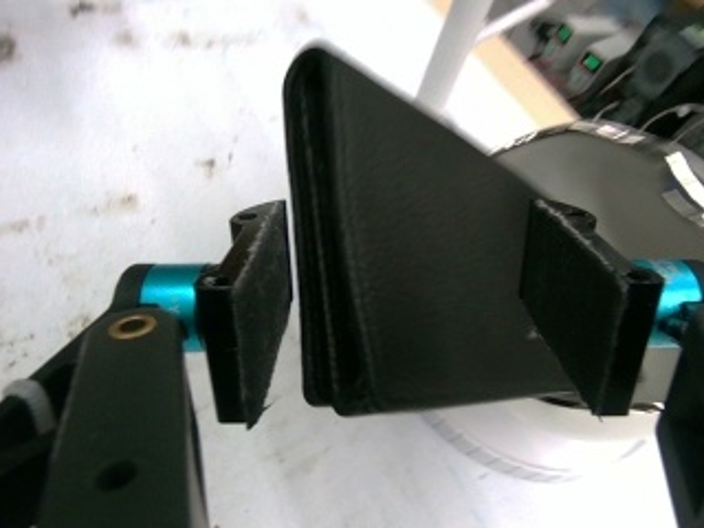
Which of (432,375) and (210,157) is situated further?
(210,157)

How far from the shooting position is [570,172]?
210mm

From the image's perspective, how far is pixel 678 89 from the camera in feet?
4.106

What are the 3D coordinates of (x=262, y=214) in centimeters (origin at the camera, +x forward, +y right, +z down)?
(10.3, -1.9, -1.1)

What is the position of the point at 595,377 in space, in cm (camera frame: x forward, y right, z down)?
(8.4, 4.4, 2.0)

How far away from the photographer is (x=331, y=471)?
0.211m

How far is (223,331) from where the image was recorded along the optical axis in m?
0.078

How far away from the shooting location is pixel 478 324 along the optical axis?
129 mm

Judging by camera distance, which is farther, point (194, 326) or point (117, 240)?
point (117, 240)

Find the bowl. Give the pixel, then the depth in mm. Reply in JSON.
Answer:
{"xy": [619, 177], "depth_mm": 199}

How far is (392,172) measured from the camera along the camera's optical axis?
0.393 feet

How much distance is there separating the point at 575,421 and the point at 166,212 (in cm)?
22.9

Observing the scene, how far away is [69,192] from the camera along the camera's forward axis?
261 mm

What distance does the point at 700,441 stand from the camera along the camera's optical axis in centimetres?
6.6

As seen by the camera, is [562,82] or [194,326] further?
[562,82]

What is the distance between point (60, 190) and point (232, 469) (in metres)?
0.174

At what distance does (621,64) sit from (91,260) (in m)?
1.505

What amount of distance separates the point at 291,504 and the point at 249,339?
0.486 ft
